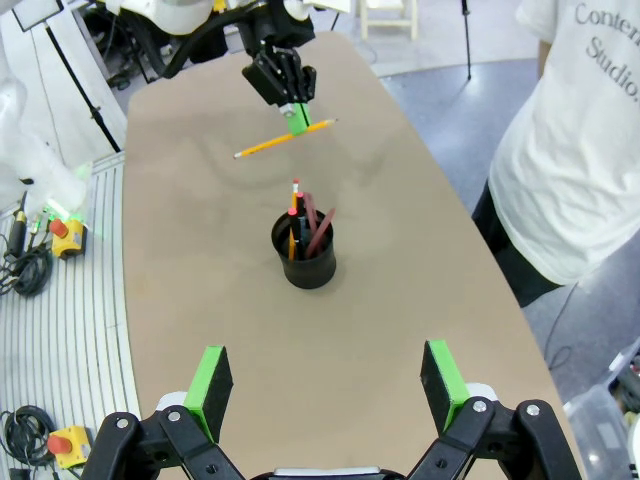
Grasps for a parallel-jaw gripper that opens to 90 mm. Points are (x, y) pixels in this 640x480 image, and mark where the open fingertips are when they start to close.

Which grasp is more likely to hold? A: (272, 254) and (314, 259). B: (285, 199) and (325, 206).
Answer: B

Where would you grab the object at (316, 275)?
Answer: [[283, 221], [339, 228]]

